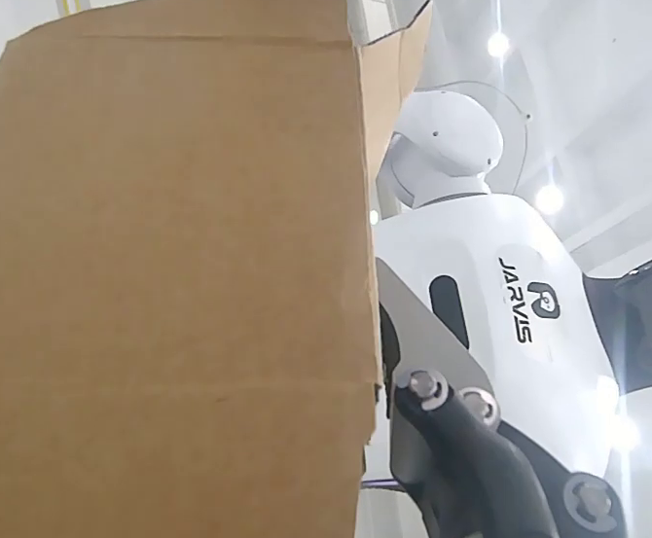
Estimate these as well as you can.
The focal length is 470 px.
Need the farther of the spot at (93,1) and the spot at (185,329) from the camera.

the spot at (93,1)

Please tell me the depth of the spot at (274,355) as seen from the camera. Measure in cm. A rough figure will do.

6 centimetres

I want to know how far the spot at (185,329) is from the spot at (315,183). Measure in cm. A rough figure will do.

3 centimetres

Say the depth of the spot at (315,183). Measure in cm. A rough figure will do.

8 centimetres

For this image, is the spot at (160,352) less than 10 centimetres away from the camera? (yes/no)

yes

